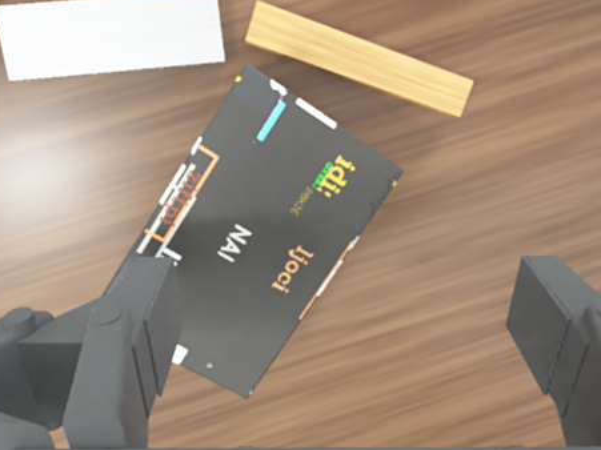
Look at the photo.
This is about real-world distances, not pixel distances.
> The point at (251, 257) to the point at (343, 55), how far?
approximately 0.07 m
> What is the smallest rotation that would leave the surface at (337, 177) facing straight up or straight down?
approximately 0°
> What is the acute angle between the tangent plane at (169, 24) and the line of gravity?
approximately 90°
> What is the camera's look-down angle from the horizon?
approximately 74°
